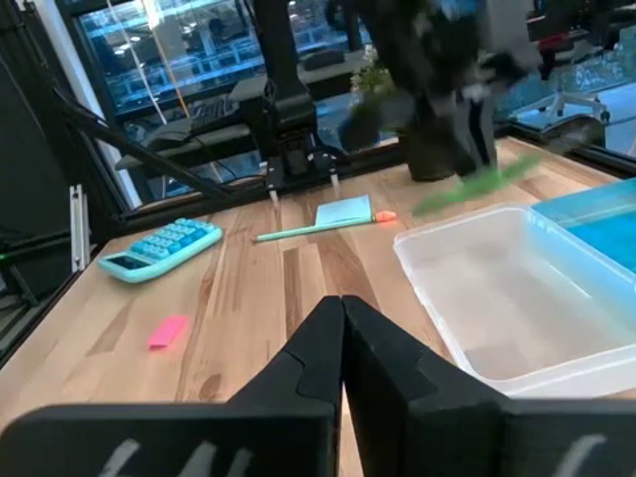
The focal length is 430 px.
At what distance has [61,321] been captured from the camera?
50.6 centimetres

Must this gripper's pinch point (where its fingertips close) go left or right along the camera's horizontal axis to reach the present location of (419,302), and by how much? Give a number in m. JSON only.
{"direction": "right", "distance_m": 0.083}

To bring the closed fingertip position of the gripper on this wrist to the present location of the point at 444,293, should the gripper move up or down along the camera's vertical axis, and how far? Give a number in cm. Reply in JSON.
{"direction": "down", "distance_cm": 3.1}

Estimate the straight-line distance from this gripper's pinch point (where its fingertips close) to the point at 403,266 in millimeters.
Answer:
328

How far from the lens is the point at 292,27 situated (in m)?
0.634

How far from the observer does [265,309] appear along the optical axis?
43.1 cm

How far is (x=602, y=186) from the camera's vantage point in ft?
1.536

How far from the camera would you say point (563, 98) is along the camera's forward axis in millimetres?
3593

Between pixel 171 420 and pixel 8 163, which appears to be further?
pixel 8 163

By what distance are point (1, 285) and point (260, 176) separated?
308.4 centimetres

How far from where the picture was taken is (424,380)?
0.212 feet

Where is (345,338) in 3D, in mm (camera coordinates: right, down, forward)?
(5, 19, 84)

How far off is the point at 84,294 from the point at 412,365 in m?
0.591

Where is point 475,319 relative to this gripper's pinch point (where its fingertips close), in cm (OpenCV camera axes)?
(12.0, 4.7, 24.1)

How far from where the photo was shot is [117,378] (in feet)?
1.246

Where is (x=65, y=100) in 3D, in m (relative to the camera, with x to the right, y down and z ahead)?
(-0.401, -0.220, 0.661)

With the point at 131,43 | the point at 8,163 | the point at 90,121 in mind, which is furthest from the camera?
the point at 131,43

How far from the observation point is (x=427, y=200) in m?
0.586

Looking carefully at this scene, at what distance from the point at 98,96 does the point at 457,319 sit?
12.253 ft

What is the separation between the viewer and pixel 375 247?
1.640 ft

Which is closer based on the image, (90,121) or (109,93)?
(90,121)

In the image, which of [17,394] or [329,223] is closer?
[17,394]

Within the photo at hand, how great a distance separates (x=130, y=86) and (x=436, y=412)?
402.7cm

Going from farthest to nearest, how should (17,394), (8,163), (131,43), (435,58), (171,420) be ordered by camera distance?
(131,43) > (8,163) > (17,394) > (435,58) > (171,420)

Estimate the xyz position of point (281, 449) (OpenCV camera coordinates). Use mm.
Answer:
(-3, 17, 35)

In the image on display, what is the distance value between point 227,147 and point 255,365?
2.776 ft

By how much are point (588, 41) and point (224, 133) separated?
2.211m
